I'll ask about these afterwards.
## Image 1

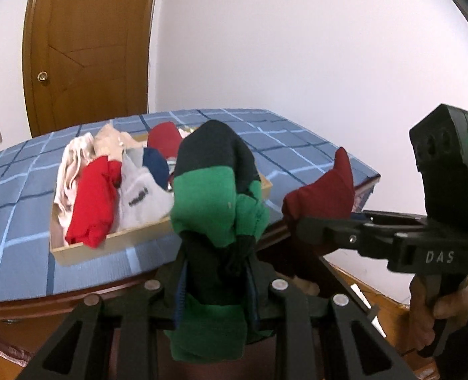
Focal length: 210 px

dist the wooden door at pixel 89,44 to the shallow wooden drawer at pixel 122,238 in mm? 1335 mm.
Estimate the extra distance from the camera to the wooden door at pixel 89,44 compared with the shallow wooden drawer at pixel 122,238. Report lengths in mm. 573 mm.
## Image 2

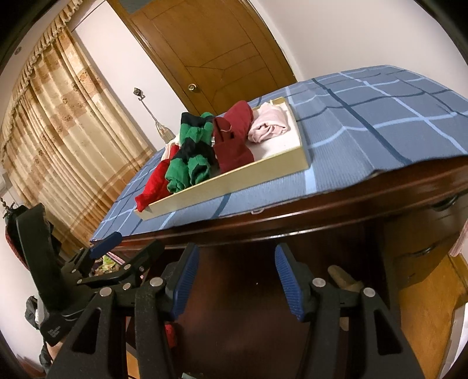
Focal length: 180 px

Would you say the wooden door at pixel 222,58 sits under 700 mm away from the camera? No.
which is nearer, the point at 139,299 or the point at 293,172 The point at 139,299.
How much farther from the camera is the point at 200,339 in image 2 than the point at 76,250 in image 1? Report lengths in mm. 92 mm.
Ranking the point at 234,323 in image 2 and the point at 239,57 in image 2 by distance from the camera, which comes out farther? The point at 239,57 in image 2.
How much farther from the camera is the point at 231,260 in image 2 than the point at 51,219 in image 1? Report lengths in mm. 184 mm.
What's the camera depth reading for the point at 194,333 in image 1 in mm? 80 mm.
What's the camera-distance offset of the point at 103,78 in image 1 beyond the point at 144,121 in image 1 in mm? 428 mm.
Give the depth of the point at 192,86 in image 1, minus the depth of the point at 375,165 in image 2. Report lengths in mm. 972 mm.
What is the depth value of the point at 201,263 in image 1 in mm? 93 mm.
